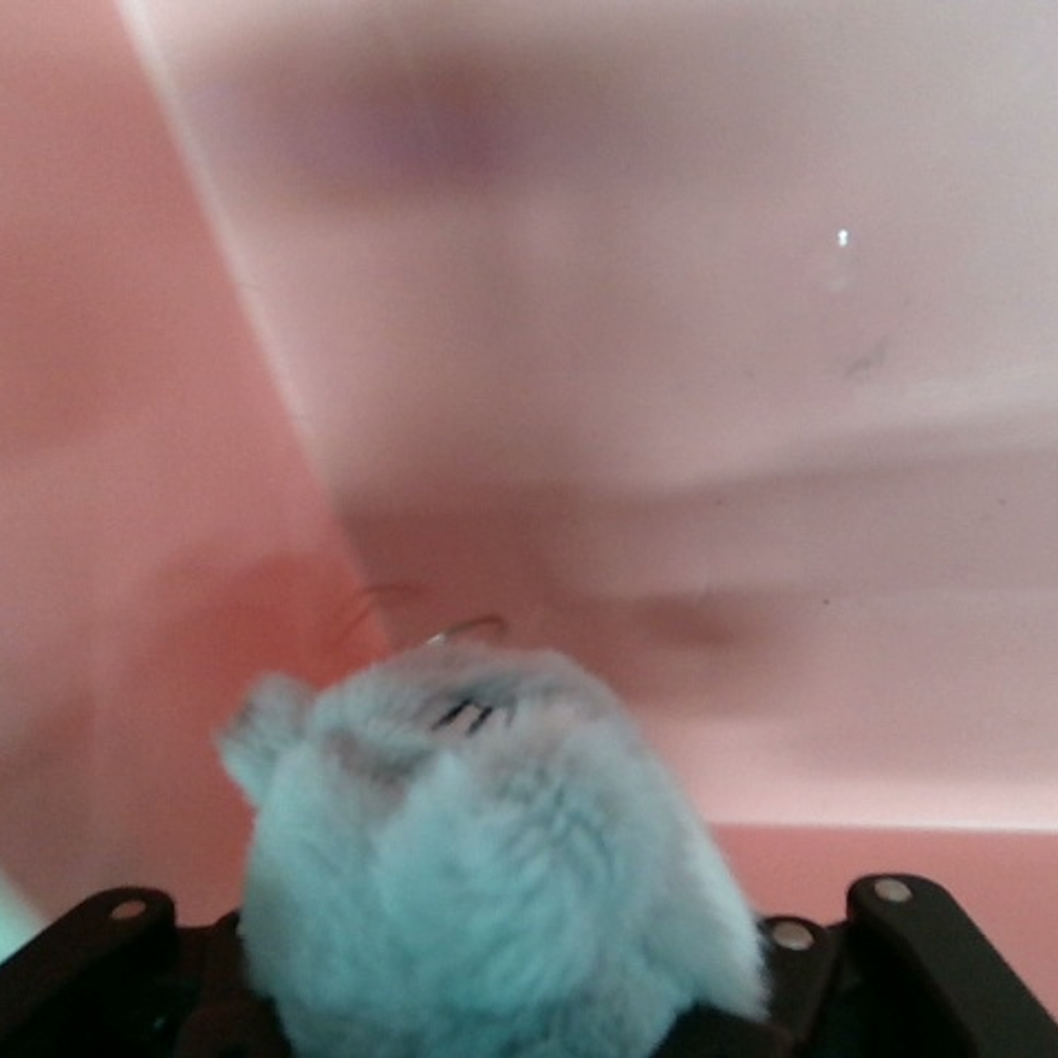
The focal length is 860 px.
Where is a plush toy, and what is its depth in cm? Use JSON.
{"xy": [483, 880], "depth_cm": 9.3}
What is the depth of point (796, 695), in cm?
19.8
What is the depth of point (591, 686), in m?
0.12
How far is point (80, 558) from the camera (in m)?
0.13
